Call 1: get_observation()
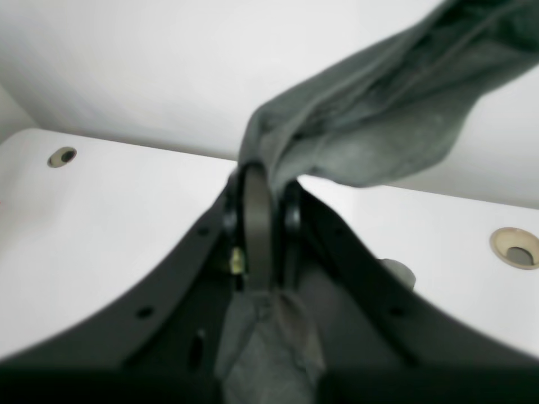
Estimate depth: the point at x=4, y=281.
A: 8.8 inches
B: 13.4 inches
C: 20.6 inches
C
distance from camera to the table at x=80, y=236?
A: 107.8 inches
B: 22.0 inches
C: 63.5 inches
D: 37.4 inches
B
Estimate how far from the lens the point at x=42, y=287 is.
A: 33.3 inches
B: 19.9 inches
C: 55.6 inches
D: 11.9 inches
B
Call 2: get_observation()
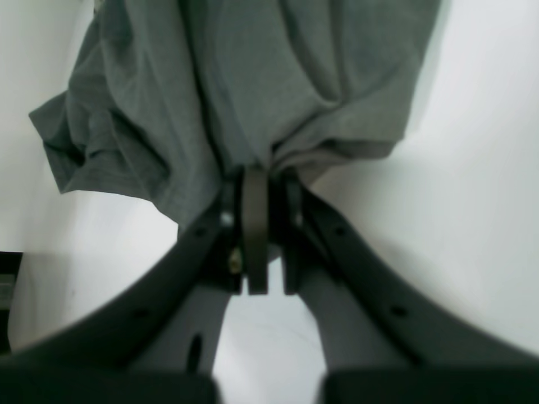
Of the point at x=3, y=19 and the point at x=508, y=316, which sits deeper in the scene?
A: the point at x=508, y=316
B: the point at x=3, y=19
B
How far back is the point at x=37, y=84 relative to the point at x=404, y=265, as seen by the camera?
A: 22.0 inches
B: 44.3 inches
A
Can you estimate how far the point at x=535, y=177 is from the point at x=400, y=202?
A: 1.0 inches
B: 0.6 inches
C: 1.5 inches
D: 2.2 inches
C
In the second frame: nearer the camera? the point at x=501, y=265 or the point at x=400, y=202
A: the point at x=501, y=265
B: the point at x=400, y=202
A
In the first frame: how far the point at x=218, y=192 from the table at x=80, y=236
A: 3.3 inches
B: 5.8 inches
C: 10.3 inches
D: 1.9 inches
C
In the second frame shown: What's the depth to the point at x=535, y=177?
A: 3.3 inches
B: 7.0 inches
A
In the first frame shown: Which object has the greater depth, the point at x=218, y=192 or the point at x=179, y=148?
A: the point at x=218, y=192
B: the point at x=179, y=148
B
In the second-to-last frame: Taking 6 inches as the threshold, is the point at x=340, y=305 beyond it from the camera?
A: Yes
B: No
B
